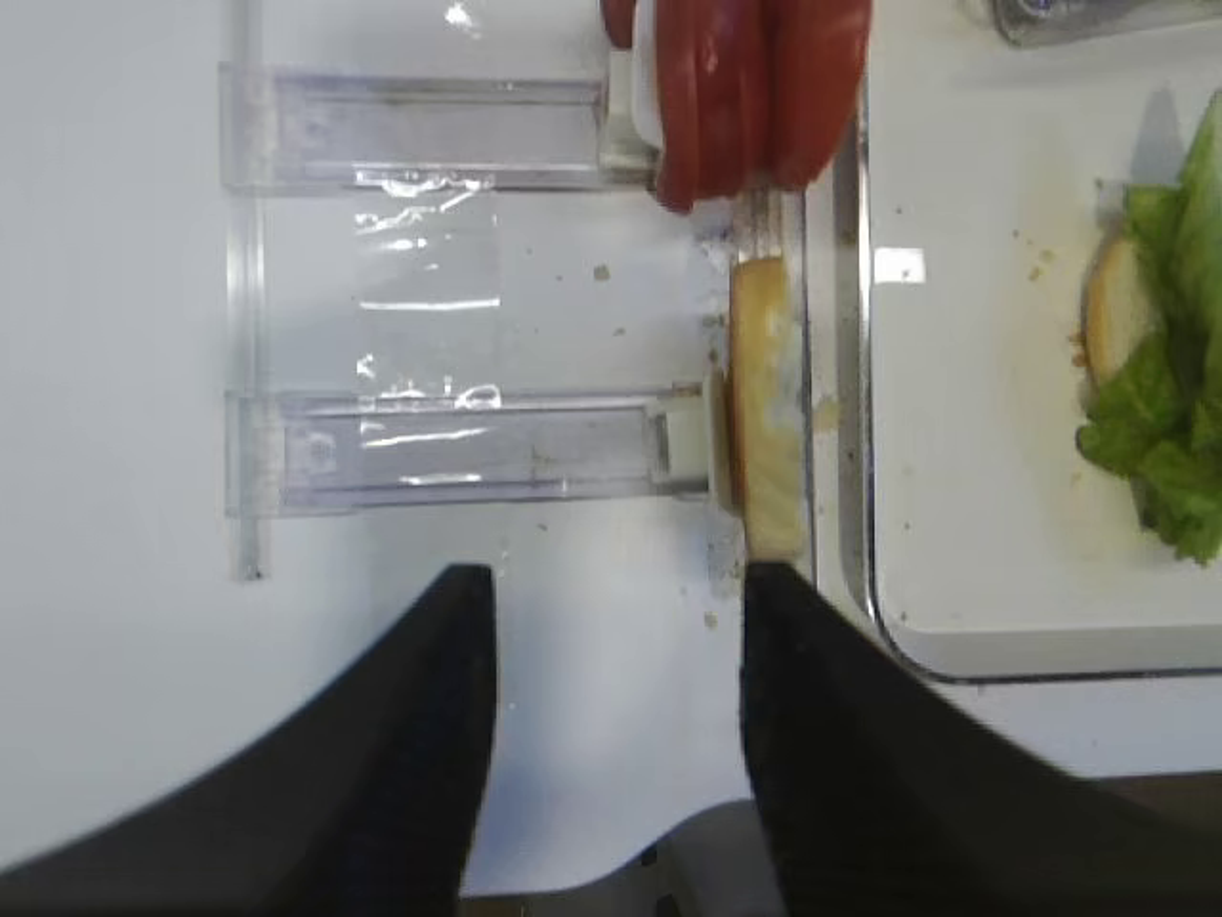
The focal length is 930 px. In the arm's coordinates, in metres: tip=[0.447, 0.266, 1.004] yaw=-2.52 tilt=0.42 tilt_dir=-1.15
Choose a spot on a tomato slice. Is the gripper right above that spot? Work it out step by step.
Tomato slice: pixel (821, 37)
Spot straight below the gripper: (561, 522)
Offset right in the picture ≈ 0.065 m
Offset up in the picture ≈ 0.130 m
Picture right, in the arm's axes = (cos(yaw), sin(yaw)) = (cos(-2.52), sin(-2.52)) = (-0.813, -0.582)
Picture up, in the arm's axes = (-sin(yaw), cos(yaw)) = (0.582, -0.813)
Move = offset right × picture right + offset up × picture up = 0.065 × (-0.813, -0.582) + 0.130 × (0.582, -0.813) = (0.023, -0.144) m
New position = tip + move = (0.447, 0.266) + (0.023, -0.144) = (0.470, 0.122) m
Distance to move = √(0.023² + (-0.144)²) = 0.146 m
Lined up (within 0.02 m)? 0.146 ≥ 0.02, so no
